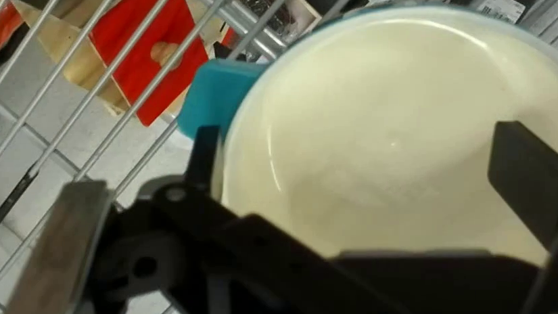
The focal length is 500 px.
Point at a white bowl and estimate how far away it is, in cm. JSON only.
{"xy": [398, 123], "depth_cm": 18.0}
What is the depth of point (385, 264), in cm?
9.6
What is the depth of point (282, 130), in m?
0.177
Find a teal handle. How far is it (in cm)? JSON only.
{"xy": [214, 93], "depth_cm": 16.8}
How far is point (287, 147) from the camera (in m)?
0.179
